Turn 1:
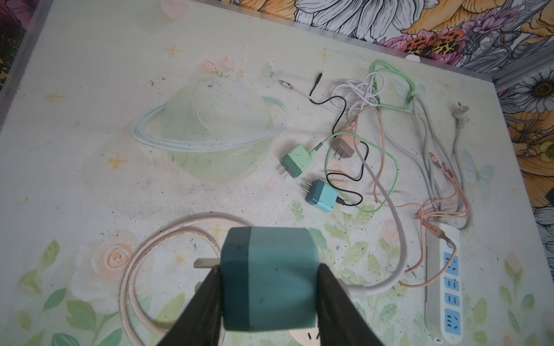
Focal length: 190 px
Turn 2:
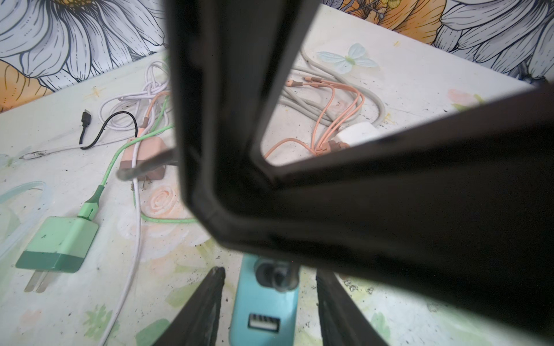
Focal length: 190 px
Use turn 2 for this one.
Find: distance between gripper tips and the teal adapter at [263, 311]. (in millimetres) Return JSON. {"value_mm": 19}
